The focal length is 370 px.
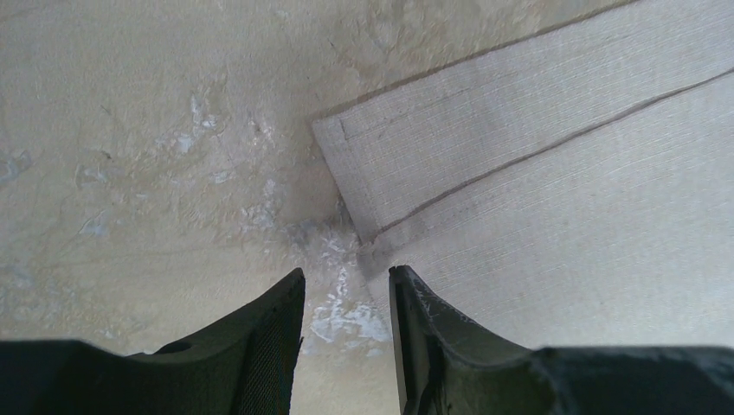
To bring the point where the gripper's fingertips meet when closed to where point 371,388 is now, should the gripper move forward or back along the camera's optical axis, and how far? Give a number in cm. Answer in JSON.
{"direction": "forward", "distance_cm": 4.8}

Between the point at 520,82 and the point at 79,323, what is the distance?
0.716 feet

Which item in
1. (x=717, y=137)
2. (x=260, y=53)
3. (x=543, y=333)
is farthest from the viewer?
(x=543, y=333)

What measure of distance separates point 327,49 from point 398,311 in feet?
0.32

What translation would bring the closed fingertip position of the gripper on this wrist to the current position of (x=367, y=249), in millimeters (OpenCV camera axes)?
(5, -8, 16)

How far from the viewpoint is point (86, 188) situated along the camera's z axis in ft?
0.48

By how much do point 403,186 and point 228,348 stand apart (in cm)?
9.9

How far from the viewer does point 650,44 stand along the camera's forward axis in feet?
0.45

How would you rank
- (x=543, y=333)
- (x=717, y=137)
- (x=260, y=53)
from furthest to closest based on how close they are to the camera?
(x=543, y=333), (x=717, y=137), (x=260, y=53)

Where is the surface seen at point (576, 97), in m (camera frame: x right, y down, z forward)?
(0.079, -0.045, 0.144)

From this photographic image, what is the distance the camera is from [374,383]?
19.4cm

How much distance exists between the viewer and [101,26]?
0.409ft

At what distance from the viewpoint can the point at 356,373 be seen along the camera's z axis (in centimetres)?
19.1

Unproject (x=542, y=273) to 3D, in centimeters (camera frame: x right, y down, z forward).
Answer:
(8.0, 2.9, 17.4)

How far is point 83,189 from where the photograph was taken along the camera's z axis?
0.478 feet

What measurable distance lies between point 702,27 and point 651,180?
0.06 m

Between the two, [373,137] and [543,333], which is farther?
[543,333]

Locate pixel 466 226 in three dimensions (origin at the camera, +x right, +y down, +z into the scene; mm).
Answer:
(41, 7, 163)

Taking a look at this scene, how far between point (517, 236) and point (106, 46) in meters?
0.17

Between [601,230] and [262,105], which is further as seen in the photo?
[601,230]

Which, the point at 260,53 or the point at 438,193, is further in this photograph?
the point at 438,193

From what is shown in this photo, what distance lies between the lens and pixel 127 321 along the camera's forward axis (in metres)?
0.17

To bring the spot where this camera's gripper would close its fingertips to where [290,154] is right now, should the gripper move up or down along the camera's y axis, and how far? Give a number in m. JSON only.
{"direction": "up", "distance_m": 0.047}

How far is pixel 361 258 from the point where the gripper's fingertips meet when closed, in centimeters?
1.8

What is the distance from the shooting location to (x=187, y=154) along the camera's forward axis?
0.470 ft

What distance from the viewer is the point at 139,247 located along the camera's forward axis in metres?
0.16
